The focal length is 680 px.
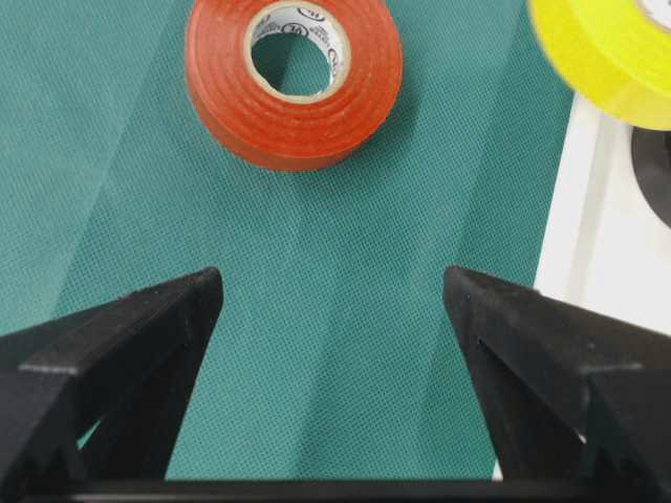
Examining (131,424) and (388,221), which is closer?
(131,424)

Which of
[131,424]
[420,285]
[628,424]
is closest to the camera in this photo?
[628,424]

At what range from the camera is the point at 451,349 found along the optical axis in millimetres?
243

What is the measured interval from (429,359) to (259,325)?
6.1cm

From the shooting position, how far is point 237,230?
0.760ft

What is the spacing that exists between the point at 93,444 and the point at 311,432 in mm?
116

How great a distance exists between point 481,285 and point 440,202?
120 mm

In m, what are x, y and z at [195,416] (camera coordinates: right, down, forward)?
(-0.044, 0.050, 0.220)

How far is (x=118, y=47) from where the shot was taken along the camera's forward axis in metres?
0.232

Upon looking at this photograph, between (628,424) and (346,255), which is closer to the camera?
(628,424)

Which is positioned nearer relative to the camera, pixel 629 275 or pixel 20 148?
pixel 20 148

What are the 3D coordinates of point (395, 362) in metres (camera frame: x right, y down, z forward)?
(0.022, 0.035, 0.237)

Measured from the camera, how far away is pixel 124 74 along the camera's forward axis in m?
0.231

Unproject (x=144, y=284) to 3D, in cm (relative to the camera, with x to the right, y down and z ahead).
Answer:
(-6.1, 0.8, 22.2)

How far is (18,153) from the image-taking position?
0.219 meters

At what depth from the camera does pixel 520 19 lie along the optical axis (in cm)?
26.9

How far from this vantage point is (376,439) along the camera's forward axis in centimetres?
23.2

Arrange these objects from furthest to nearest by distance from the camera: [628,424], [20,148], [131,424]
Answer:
[20,148] > [131,424] > [628,424]

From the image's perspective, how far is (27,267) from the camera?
21.4 cm

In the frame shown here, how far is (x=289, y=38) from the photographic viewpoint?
0.246 m

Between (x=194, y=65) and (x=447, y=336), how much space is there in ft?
0.414

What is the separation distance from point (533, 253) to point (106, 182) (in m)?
0.155

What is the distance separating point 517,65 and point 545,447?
7.34 inches
